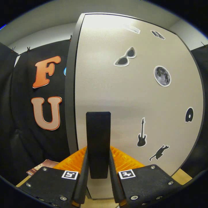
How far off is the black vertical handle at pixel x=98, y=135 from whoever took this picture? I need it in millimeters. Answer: 113 millimeters
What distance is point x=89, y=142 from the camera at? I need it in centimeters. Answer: 11.2 centimeters
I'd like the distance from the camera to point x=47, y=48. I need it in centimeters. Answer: 65.5 centimeters
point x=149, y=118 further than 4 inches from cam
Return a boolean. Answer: True
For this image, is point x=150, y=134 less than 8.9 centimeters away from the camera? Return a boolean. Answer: False
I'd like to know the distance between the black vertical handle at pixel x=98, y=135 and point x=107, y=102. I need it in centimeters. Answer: 6.1 centimeters
